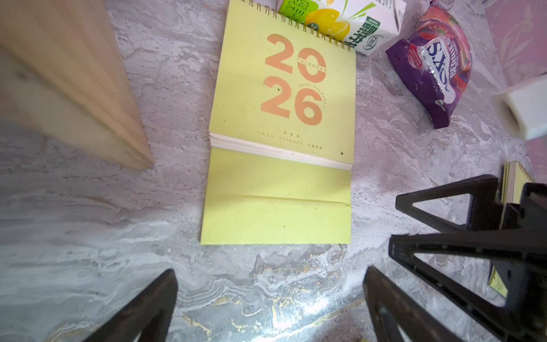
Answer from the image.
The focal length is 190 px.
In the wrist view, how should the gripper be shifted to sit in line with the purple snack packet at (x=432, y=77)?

Right by 213 mm; up by 74 mm.

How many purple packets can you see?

One

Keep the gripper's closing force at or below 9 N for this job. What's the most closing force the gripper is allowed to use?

9 N

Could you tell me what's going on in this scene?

A yellow desk calendar lies on a grey marbled surface, with a colourful carton and a purple packet near the top. Black gripper fingers reach in from the right, and more dark, blurry finger shapes show at the bottom edge. A tan object stands at the upper left.

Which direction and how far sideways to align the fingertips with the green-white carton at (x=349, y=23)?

Right by 84 mm.

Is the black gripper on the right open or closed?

Open

